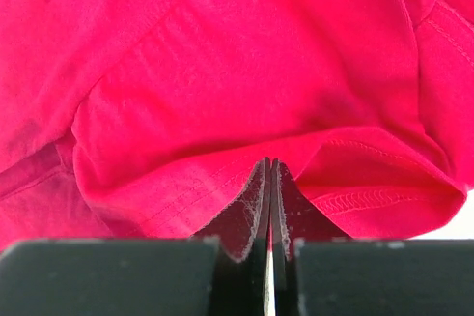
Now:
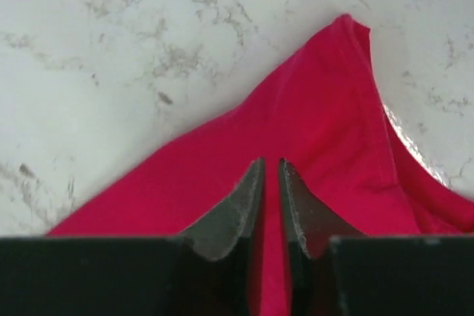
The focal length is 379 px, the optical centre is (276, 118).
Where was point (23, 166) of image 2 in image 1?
out of view
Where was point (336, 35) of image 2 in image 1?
out of view
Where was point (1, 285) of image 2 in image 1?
on the gripper
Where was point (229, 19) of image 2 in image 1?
out of view
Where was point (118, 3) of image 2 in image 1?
out of view
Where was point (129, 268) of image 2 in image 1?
on the gripper
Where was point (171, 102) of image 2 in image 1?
out of view
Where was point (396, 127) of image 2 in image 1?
out of view
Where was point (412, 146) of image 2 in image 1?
out of view
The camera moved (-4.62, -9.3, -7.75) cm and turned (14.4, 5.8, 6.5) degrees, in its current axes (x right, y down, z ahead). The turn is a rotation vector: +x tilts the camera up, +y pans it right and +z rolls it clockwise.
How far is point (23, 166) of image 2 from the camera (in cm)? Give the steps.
Match in image 1: out of view, so can't triangulate
Depth: about 28.6 cm
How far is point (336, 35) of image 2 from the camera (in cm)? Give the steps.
Match in image 1: out of view, so can't triangulate
Depth: about 23.2 cm
